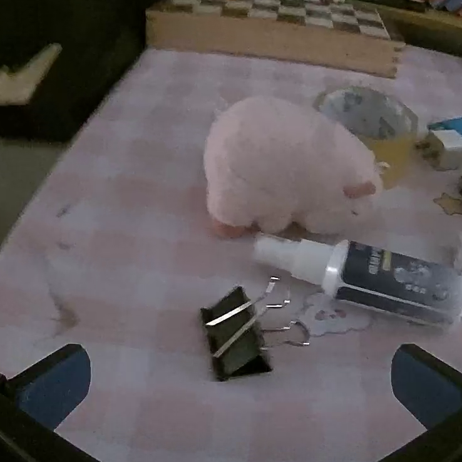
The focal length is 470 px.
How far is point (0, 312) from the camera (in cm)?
23.0
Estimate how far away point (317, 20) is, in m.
0.469
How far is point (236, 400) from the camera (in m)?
0.207
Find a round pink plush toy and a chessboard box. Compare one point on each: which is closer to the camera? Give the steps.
Round pink plush toy: at (282, 164), depth ≈ 25.5 cm
Chessboard box: at (174, 28), depth ≈ 47.5 cm
Compare the depths: 25.5 < 47.5
Answer: round pink plush toy
